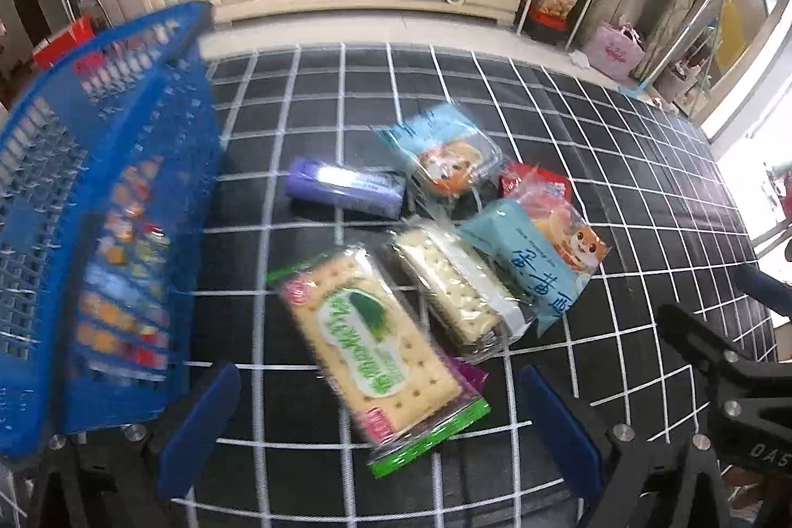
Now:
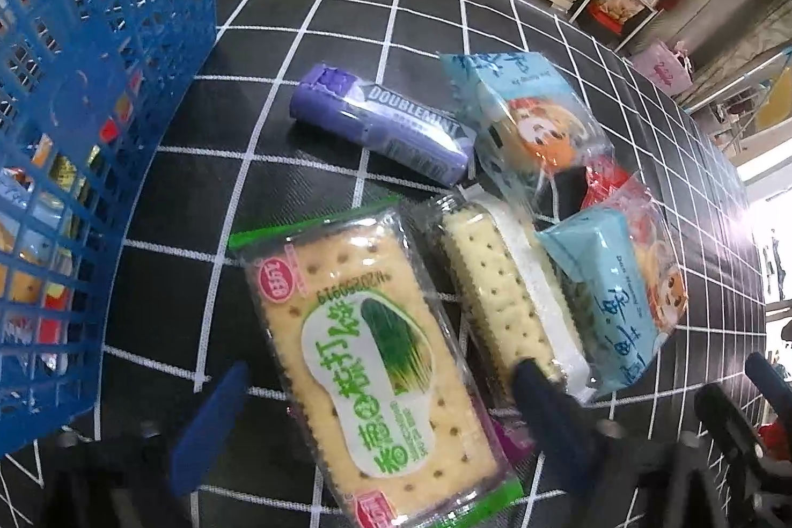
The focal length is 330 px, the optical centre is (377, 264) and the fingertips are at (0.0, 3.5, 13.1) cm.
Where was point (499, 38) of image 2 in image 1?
[424, 95]
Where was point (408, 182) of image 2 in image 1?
[370, 222]
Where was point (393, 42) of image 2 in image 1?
[345, 127]
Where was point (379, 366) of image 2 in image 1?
[364, 328]
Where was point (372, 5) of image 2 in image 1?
[325, 99]
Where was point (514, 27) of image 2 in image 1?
[437, 80]
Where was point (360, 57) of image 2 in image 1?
[325, 144]
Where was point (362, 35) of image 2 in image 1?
[323, 124]
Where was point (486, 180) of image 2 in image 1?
[420, 209]
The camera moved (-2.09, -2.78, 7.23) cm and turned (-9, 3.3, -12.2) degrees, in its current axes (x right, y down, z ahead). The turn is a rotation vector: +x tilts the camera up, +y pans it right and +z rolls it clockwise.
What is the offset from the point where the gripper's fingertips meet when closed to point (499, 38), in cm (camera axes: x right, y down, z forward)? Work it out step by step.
Same point in image 1: (424, 95)
Lens distortion: too large to triangulate
Estimated depth: about 18.2 cm
Right of the camera: about 8.7 cm
Down from the camera: about -16.1 cm
Offset = (right, down, depth) - fingertips = (8.7, -16.1, 18.2) - (0.0, 3.5, 13.1) = (8.7, -19.6, 5.1) cm
Is that point where the fingertips would close? no
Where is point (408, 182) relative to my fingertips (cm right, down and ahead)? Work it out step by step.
Same point in image 1: (370, 222)
Lens distortion: small
Without the rotation = (370, 222) rotated by (9, -3.3, 12.2) degrees = (366, 165)
Parallax in x = 366 - 408 = -42 px
Pixels from centre = 366 - 377 = -11 px
Depth = (focal length * move right - pixels from centre * move ahead) / parallax = (330 * (-2.09) - (-11) * 7.23) / (-42) = (-689.7 - (-79.53)) / (-42) = -610.17 / (-42) = 14.5 cm
Right of the camera = (x - centre x) * depth / focal length = (408 - 377) * 14.5 / 330 = 1.4 cm
Down from the camera = (y - centre y) * depth / focal length = (182 - 264) * 14.5 / 330 = -3.6 cm
Offset = (right, down, depth) - fingertips = (1.4, -3.6, 14.5) - (0.0, 3.5, 13.1) = (1.4, -7.1, 1.4) cm
Is that point where the fingertips would close? no
